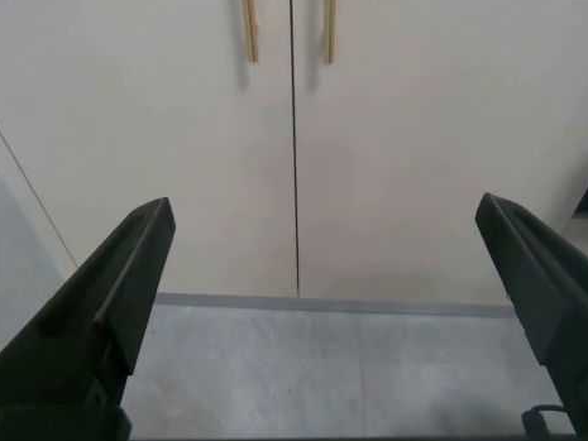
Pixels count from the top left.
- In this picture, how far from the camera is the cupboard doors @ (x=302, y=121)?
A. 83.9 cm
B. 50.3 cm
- B.
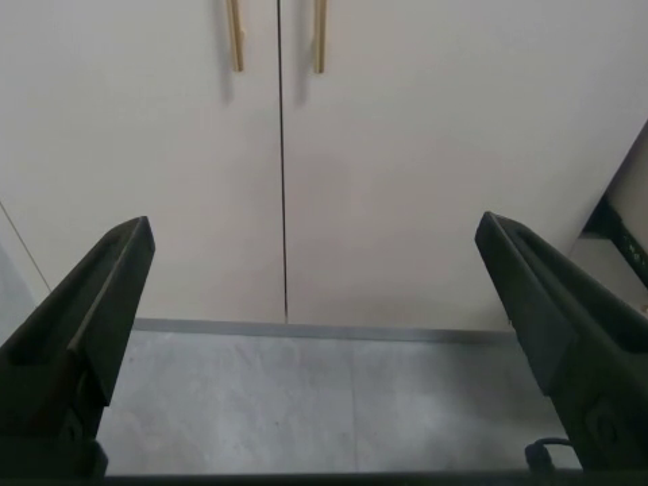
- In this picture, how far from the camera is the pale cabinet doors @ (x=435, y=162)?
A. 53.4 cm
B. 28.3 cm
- A.
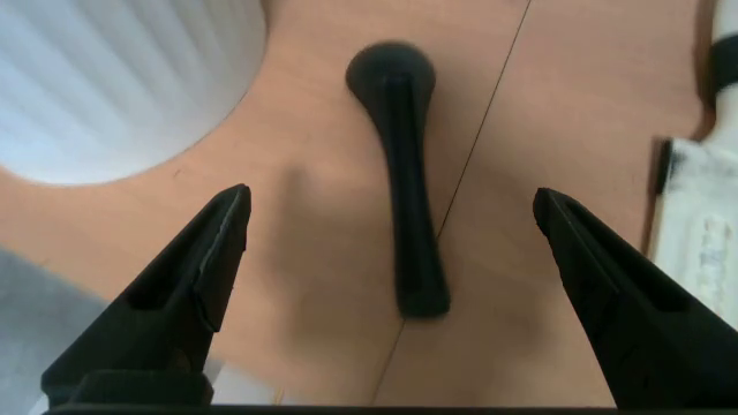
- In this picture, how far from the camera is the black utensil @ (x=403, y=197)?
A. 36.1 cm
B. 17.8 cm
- B.
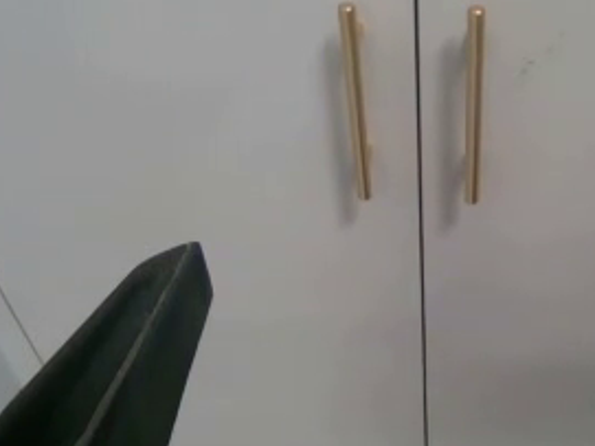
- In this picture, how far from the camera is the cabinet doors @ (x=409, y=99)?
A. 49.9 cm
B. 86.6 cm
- A.
